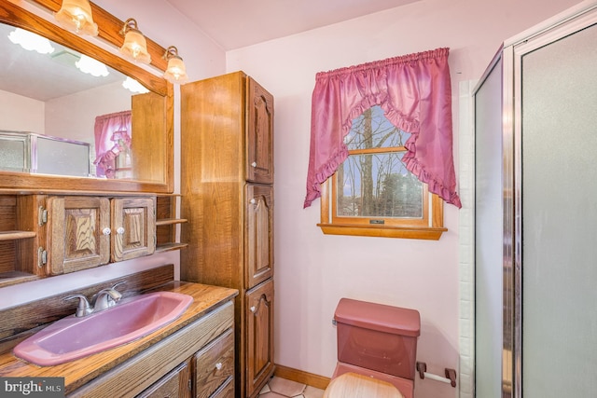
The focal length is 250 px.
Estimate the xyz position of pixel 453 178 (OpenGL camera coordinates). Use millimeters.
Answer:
(961, 127, -1527)

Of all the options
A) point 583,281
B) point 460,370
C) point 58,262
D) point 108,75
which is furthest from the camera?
point 460,370

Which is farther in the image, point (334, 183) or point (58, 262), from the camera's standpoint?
point (334, 183)

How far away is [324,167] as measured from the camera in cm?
178

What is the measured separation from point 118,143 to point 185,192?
0.47m

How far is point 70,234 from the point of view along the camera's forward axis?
98 centimetres

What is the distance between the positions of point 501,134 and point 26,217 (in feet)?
6.34

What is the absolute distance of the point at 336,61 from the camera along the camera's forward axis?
5.96ft

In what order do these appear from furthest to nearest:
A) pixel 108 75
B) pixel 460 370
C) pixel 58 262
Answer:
pixel 460 370, pixel 108 75, pixel 58 262

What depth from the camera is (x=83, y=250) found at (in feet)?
3.37

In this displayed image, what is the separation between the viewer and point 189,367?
3.61 feet

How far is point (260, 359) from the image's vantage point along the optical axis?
1.68 meters

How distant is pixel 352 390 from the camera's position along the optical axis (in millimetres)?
1237

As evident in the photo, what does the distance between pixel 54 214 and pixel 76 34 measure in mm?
846

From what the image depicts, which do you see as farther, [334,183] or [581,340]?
[334,183]

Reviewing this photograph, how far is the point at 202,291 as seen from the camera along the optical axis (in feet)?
4.68

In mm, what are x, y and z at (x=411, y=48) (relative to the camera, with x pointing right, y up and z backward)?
(750, 1000, -1634)

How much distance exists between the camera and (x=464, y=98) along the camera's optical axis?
5.03ft

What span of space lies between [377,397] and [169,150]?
1.77 m

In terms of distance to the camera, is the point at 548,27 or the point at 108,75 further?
the point at 108,75

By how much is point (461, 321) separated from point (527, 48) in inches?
57.7

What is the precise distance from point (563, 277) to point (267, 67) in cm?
213

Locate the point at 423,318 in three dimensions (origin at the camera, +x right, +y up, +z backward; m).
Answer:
(0.82, -0.78, -1.60)
